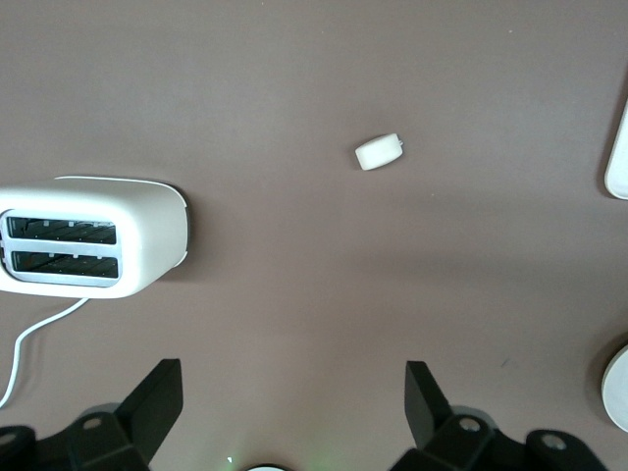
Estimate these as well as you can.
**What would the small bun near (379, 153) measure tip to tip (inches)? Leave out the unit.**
2.6

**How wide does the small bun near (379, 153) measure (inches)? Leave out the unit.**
1.5

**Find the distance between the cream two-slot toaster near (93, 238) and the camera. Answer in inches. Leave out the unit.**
18.4

